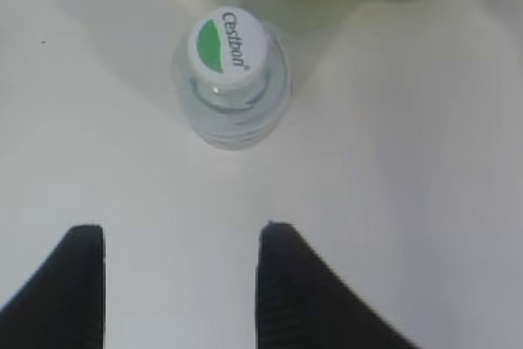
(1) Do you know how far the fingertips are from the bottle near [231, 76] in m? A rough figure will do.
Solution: 0.15
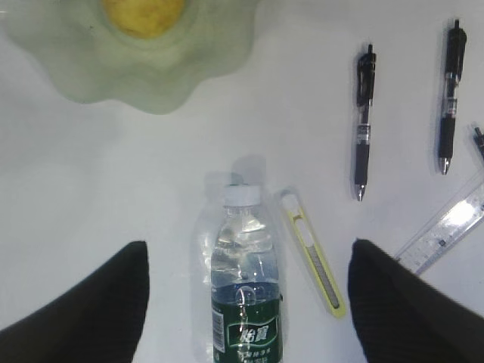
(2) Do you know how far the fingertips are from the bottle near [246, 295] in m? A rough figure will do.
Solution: 0.19
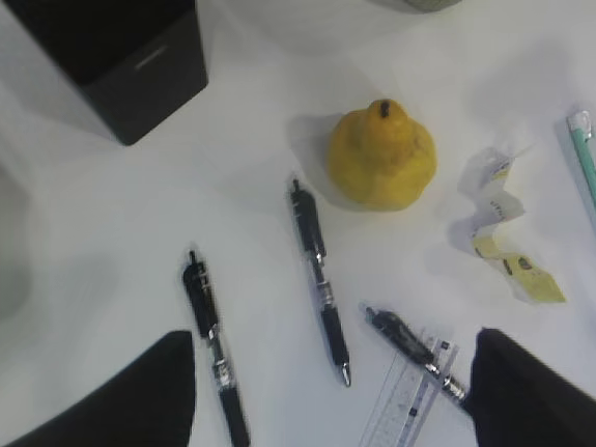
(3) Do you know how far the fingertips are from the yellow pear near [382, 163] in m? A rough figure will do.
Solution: 0.21
